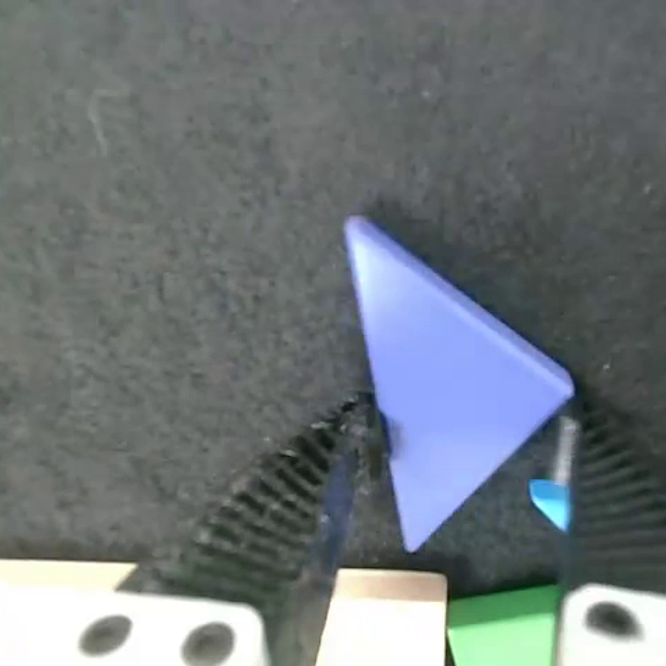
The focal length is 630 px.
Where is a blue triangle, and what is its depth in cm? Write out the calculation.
Position in the image: (443, 361)
Edges: (373, 385), (540, 352)
Size in pixels = √((540 − 373)² + (385 − 352)²) = 170 px
Physical size ≈ 3.1 cm
Distance = focal length × physical size ÷ size in pixels = 630 × 3.1 ÷ 170 = 11.5 cm
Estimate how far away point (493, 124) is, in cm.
10.0
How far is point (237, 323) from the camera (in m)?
0.117
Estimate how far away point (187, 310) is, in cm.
11.7
